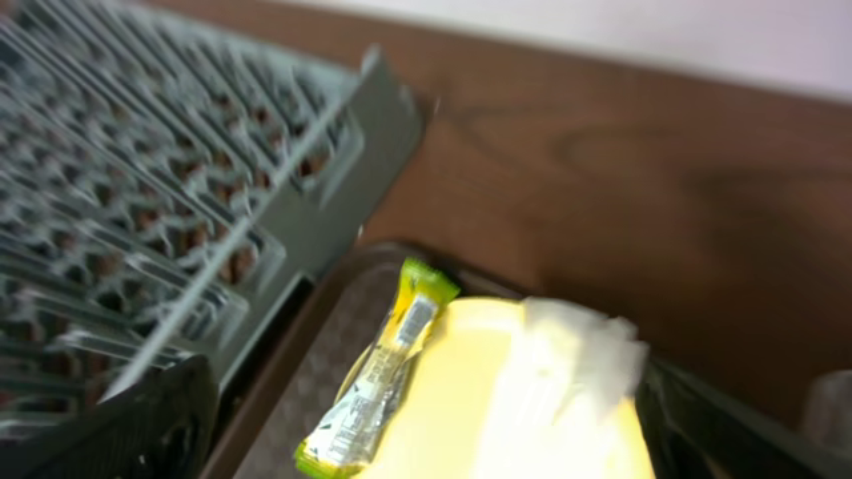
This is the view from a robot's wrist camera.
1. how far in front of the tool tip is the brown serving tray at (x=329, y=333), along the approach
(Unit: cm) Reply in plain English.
The fingertips would draw level with the brown serving tray at (x=329, y=333) after a forward move of 18.2cm.
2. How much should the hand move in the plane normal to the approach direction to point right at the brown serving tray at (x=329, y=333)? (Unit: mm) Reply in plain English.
To center the brown serving tray at (x=329, y=333) on the tool axis, the gripper moves 68mm left and 121mm down.
